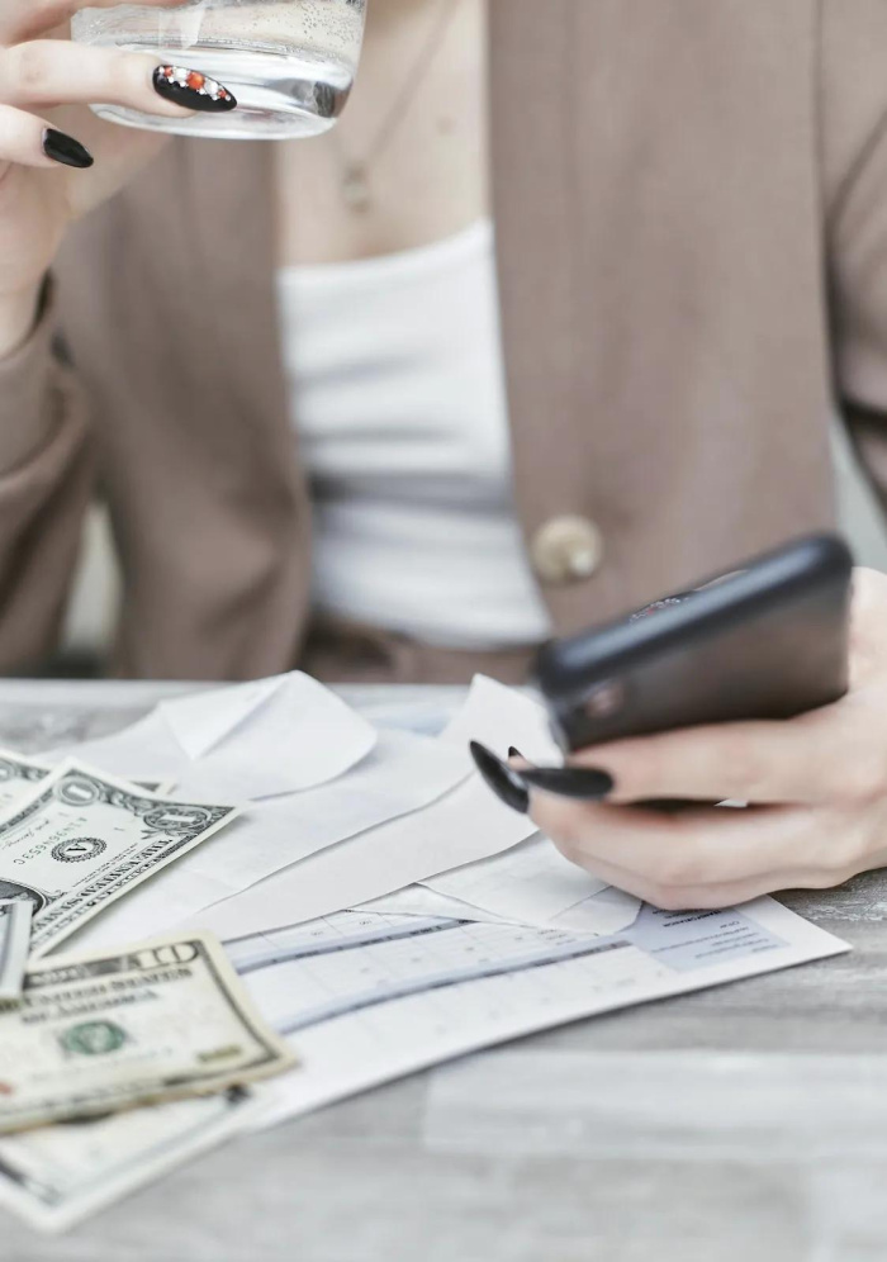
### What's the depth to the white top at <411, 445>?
101.6 cm

